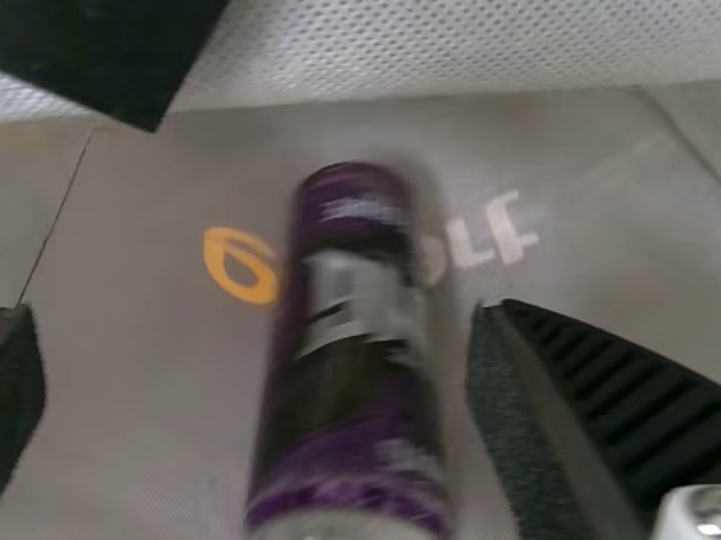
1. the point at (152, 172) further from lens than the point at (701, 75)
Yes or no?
Yes.
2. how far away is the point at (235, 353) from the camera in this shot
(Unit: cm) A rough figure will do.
27 cm.
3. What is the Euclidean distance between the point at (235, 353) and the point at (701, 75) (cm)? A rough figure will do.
21 cm.
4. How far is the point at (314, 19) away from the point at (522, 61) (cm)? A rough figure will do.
3 cm.
